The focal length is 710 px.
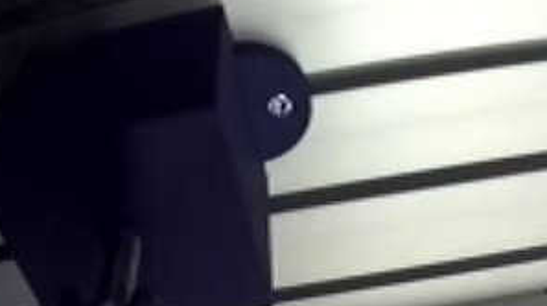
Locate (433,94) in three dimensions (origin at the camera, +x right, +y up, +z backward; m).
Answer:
(0.059, 0.022, -0.258)

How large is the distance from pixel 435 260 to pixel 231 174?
0.144m

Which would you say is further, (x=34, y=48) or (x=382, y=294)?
(x=382, y=294)

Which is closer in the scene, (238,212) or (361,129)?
(238,212)

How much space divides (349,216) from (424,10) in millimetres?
93

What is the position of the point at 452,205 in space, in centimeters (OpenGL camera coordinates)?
(7.4, -2.1, -28.6)

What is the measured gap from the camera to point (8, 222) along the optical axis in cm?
19.7

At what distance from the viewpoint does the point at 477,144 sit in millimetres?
270

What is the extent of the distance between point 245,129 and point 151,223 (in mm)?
47

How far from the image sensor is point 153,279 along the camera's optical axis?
210 mm

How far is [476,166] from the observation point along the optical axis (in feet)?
0.925

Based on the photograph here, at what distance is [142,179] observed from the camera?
19.2cm

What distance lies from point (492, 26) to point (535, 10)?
17 millimetres

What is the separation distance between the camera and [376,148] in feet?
0.889

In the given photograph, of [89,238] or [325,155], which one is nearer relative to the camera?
[89,238]

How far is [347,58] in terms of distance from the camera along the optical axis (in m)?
0.250

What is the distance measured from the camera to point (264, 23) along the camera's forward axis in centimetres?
24.2
